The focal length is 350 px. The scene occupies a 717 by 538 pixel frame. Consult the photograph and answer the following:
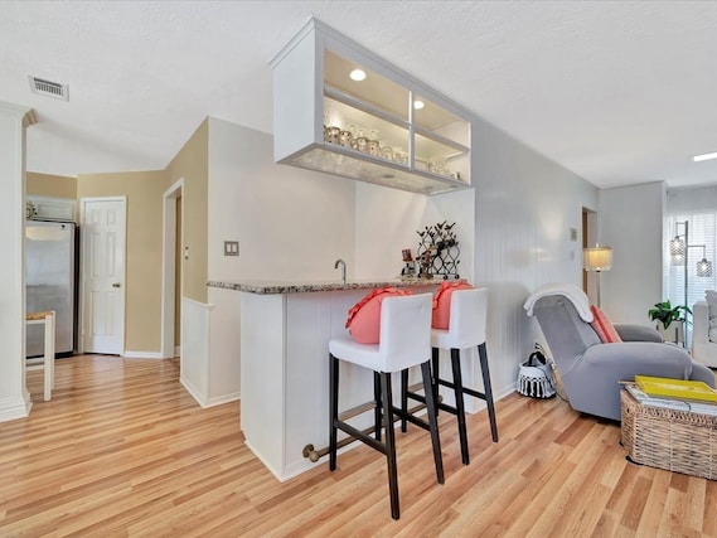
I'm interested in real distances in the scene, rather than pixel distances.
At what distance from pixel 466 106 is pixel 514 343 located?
6.89ft

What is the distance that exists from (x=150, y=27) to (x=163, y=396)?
108 inches

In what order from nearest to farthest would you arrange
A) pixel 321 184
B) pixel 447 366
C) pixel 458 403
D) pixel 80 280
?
pixel 458 403
pixel 447 366
pixel 321 184
pixel 80 280

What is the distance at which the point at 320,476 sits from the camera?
73.8 inches

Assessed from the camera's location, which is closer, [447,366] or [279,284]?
[279,284]

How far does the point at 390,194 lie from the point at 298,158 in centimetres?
165

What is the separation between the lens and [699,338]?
13.0 feet

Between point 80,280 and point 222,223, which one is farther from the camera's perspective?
point 80,280

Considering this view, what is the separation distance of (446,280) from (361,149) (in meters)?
1.17

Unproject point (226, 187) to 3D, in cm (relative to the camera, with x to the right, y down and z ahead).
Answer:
(-109, -68, 287)

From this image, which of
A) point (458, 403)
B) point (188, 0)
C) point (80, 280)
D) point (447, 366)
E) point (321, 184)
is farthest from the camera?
point (80, 280)

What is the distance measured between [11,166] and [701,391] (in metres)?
4.82

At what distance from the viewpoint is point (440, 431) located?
95.2 inches

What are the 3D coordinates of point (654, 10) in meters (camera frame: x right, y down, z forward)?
(1.39, -1.21, 1.61)

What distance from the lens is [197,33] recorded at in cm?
181

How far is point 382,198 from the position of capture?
358cm

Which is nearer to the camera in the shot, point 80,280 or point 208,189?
point 208,189

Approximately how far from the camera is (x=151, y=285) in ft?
14.4

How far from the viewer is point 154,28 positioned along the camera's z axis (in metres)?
1.78

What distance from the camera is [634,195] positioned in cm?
488

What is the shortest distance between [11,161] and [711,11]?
4.40 meters

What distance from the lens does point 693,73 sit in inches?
83.1

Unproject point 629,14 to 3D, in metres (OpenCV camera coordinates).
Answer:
(1.29, -1.21, 1.64)
